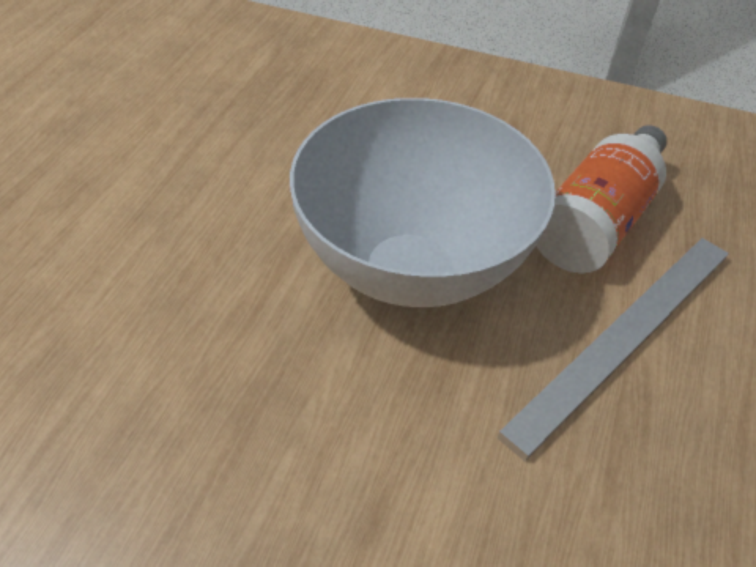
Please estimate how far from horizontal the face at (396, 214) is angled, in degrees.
43
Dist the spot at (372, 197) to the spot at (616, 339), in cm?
22.7
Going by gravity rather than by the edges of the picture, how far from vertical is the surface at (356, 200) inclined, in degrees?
40
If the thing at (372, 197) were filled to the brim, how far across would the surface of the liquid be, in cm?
18.7
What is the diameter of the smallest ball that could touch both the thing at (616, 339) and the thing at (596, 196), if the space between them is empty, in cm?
3.8
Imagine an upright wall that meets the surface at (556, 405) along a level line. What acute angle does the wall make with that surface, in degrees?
90
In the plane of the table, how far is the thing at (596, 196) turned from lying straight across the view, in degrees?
53
